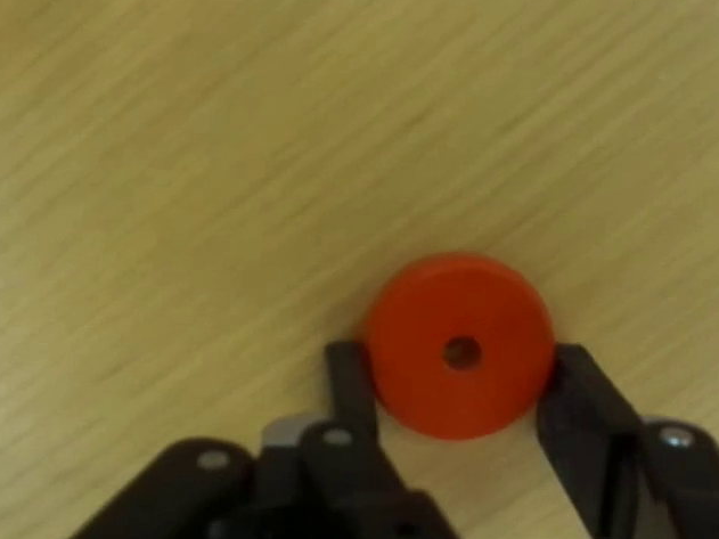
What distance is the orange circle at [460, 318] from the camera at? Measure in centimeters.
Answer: 16.1cm
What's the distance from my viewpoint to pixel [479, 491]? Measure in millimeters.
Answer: 180mm
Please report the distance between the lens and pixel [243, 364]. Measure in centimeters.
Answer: 16.9cm
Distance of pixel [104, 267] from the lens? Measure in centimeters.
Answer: 16.2cm
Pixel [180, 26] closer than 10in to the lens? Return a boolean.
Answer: true
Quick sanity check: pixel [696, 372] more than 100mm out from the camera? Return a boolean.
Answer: true
